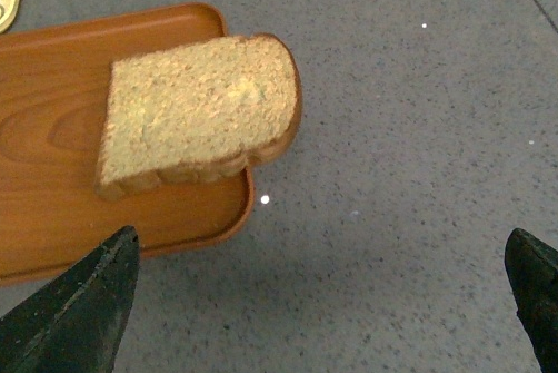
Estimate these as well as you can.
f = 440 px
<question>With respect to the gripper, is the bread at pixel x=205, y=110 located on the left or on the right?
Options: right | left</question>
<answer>left</answer>
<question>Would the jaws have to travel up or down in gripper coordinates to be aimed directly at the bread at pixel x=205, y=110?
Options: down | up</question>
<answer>down</answer>
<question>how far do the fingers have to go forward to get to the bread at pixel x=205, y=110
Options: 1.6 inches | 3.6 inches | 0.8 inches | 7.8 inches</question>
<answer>7.8 inches</answer>
